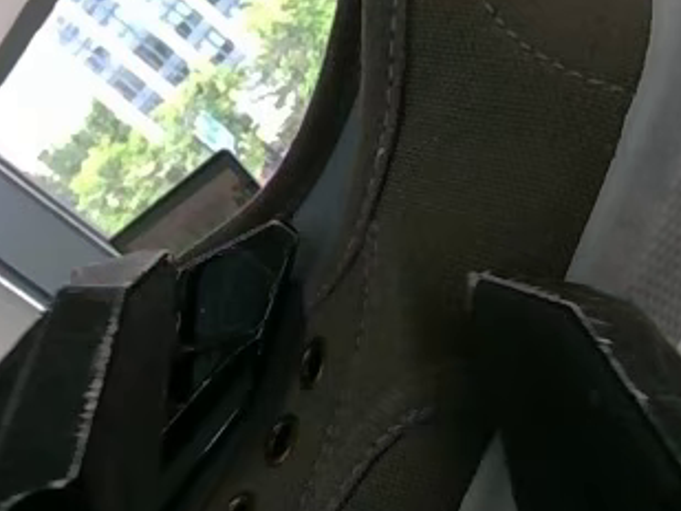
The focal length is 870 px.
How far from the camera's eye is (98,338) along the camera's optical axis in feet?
0.248

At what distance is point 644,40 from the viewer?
0.115m

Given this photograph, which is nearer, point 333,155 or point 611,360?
point 611,360

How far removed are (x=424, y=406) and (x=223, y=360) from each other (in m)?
0.029

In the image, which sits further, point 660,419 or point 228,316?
point 228,316

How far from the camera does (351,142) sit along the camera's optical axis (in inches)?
4.54

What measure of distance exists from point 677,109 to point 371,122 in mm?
38

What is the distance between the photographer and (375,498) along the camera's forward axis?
0.339ft

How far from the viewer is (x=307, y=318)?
0.373 feet

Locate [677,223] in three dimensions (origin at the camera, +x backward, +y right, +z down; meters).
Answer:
(-0.110, 0.041, -0.004)

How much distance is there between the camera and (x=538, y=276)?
10.5 cm

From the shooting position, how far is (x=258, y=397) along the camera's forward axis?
11.6cm

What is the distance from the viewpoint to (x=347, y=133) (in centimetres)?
11.8

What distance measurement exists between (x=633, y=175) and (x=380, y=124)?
3.1cm

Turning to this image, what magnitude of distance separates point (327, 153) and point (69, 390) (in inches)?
2.48

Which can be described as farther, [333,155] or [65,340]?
[333,155]

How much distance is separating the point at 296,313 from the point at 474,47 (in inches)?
1.61

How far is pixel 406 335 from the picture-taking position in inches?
4.15

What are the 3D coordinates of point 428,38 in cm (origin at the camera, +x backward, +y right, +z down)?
(-10.9, 1.1, -2.7)

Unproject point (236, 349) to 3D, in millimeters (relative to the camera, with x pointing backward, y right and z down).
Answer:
(-118, -14, 13)

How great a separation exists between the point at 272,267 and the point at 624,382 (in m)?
0.057
